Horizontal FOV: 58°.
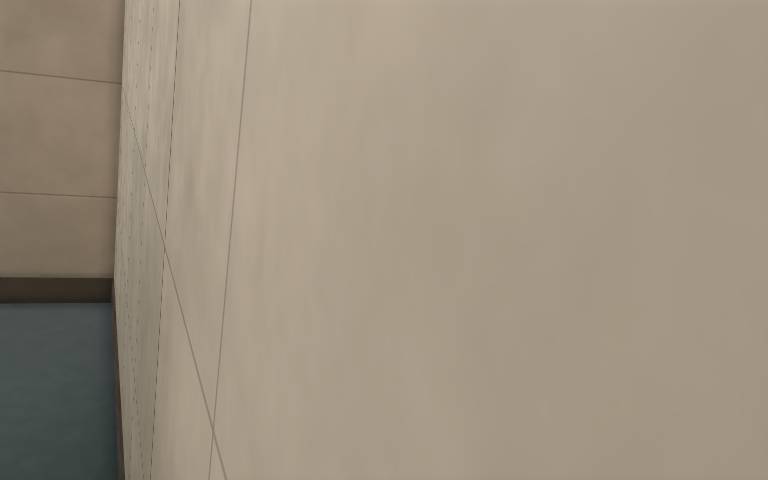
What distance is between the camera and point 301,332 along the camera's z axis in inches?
8.57

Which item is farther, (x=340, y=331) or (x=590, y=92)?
(x=340, y=331)

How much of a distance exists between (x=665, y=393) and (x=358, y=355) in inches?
3.92

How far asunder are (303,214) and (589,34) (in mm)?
137

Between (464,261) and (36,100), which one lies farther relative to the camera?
(36,100)

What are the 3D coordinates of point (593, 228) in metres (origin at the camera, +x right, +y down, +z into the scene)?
(0.028, -0.002, 0.092)

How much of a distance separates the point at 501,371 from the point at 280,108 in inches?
6.47

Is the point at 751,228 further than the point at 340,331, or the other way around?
the point at 340,331

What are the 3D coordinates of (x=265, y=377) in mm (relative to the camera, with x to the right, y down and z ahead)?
(-44, 52, 260)

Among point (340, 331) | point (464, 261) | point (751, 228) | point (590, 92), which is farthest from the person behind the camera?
point (340, 331)

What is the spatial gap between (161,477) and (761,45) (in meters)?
0.618

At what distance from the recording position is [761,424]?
6.9 cm

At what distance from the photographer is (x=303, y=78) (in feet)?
0.733

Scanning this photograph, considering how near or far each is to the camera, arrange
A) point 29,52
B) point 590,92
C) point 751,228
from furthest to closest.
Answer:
1. point 29,52
2. point 590,92
3. point 751,228

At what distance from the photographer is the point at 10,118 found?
5.585 feet

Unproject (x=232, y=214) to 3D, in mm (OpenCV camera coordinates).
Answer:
(-72, -12, 330)

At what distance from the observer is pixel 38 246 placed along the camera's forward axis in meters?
1.818

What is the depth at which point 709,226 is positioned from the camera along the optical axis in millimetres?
75

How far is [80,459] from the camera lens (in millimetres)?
1260

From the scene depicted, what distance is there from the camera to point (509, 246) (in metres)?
0.111

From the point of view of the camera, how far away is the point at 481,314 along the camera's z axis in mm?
118

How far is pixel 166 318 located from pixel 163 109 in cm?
21.3
